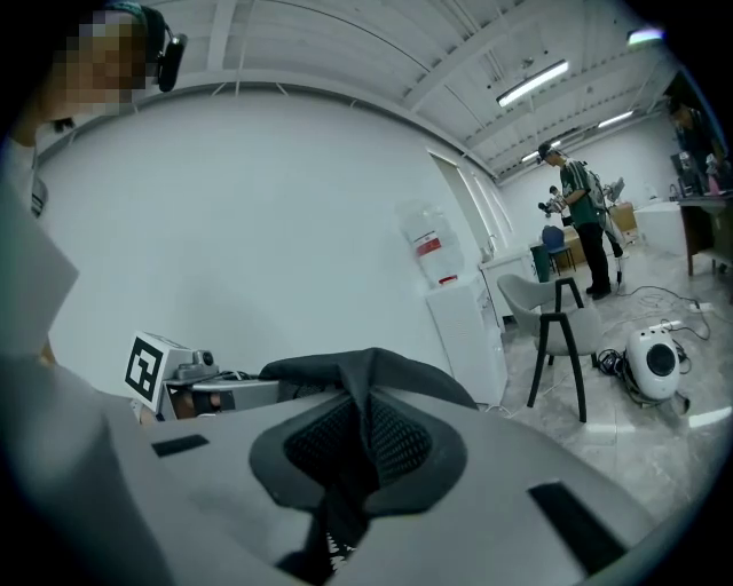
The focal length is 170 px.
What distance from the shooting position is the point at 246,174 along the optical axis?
606 mm

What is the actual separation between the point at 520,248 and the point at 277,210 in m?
1.970

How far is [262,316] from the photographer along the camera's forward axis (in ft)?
1.889

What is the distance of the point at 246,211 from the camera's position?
594 mm

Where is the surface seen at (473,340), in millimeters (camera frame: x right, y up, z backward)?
(595, -237, -864)

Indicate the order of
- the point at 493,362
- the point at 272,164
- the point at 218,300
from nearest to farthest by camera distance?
the point at 218,300 → the point at 272,164 → the point at 493,362

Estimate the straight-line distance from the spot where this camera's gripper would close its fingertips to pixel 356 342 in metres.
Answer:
0.660

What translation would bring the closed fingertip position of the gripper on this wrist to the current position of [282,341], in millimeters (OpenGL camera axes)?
(-306, -109, -489)

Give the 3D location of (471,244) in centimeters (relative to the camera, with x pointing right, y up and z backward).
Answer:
(108.6, 55.9, -160.0)

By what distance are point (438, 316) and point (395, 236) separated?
1.786 feet

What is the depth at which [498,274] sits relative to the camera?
144.7 centimetres

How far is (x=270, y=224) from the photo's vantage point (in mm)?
642

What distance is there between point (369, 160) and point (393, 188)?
0.268 m

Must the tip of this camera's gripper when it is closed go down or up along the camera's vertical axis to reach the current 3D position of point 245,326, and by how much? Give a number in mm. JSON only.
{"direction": "down", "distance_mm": 49}

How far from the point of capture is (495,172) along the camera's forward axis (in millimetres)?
3488

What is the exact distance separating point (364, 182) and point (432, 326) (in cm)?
99.4

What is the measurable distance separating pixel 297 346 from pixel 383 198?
0.989 m

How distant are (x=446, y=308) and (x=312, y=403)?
979 millimetres

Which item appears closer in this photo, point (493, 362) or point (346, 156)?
point (493, 362)

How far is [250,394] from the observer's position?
138 mm

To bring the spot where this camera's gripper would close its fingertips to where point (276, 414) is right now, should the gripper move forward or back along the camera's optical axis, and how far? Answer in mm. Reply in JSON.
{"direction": "back", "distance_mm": 44}

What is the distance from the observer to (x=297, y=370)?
130 mm

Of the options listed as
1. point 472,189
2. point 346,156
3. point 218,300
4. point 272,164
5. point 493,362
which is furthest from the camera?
point 472,189

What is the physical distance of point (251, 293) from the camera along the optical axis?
56.6 cm

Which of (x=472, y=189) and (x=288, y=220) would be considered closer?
(x=288, y=220)

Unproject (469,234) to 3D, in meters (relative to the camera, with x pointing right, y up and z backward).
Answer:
(1.084, 0.680, -1.623)

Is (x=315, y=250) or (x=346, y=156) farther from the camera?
(x=346, y=156)
